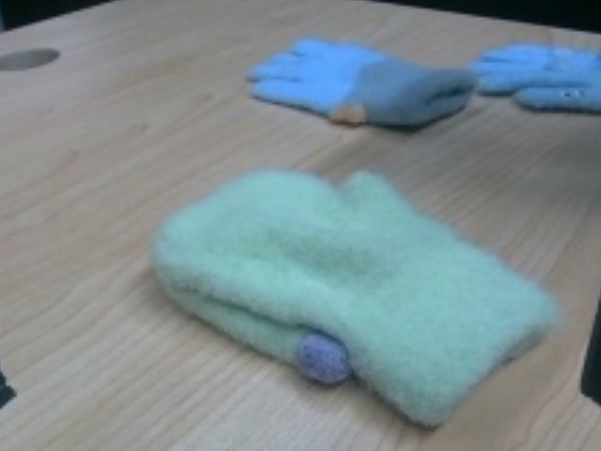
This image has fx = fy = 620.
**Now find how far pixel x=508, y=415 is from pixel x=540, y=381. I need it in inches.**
0.7

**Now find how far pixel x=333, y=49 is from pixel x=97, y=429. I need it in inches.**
11.3

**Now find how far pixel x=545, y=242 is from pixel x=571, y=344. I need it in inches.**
2.1

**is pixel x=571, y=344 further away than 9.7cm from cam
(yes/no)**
Yes

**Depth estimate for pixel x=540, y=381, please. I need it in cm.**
17.4

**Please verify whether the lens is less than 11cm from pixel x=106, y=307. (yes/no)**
No

